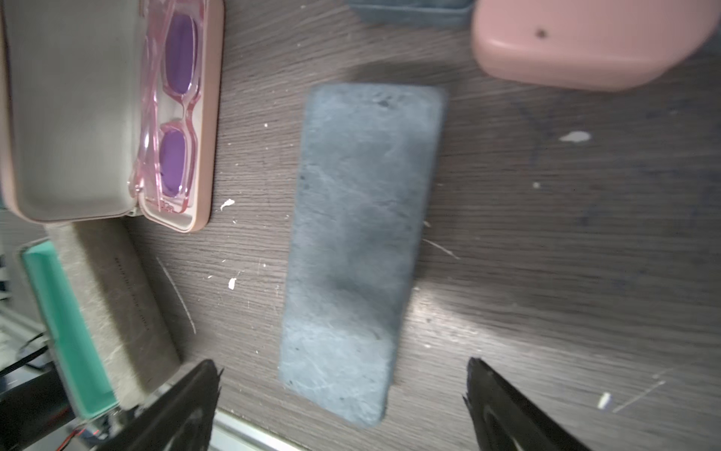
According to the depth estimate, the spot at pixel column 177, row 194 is 20 centimeters from the camera.
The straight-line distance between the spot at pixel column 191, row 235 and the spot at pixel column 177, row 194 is 4 centimeters.
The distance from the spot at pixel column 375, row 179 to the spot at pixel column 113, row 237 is 25 centimeters.
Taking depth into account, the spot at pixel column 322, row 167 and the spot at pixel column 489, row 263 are 9 centimeters apart.
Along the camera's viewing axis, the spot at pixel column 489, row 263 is 13 centimeters out.
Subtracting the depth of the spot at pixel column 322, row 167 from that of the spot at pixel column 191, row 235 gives 10 centimeters.
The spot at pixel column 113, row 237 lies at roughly 22 centimeters from the camera.
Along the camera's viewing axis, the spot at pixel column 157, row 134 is 19 centimeters out.
